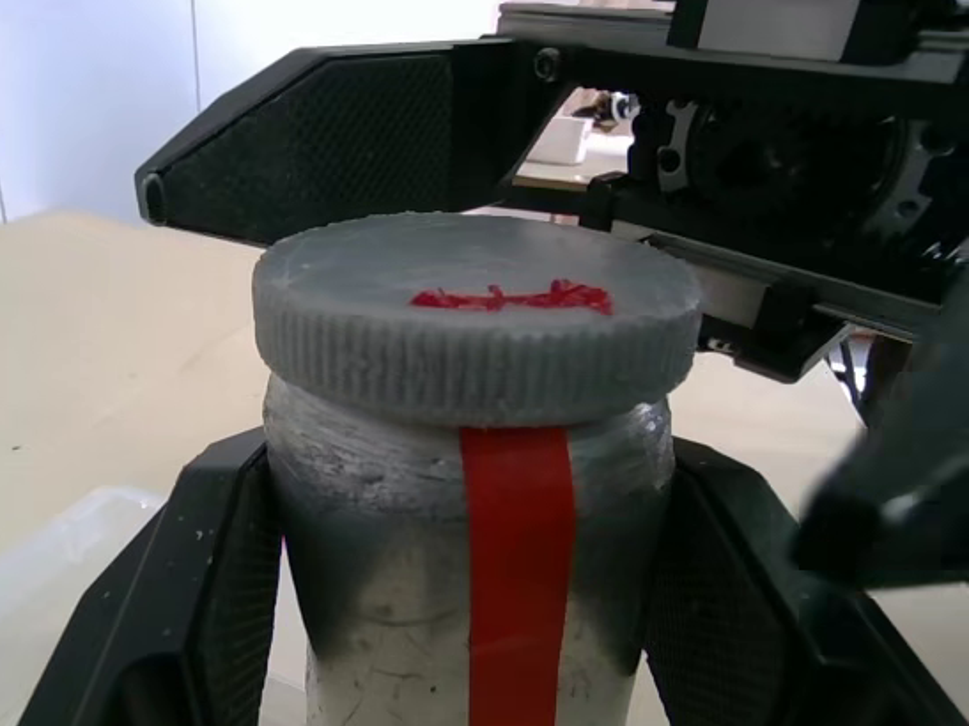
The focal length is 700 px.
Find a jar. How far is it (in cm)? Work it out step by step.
Location: (385, 647)
Opposite edges: (284, 518), (661, 518)
Apparent size = 661 - 284 = 377 px
Physical size: about 4.1 cm
Distance = focal length * physical size / apparent size = 700 * 4.1 / 377 = 7.6 cm
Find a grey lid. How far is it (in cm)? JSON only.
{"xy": [475, 321], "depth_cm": 6.1}
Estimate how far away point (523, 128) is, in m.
0.114
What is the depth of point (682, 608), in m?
0.075
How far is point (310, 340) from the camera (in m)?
0.066
